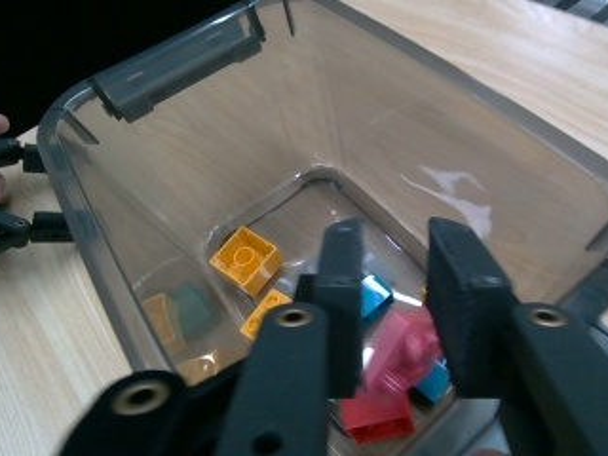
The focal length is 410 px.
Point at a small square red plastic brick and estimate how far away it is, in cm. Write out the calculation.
Position in the image: (375, 413)
Opposite edges: (342, 420), (409, 408)
Apparent size = sqrt((409 - 342)**2 + (420 - 408)**2) = 68 px
Physical size ~ 3.2 cm
Depth = focal length * physical size / apparent size = 410 * 3.2 / 68 = 19.3 cm
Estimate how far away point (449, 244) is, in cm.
9.0
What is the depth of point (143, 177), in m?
0.247
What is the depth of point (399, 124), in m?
0.232
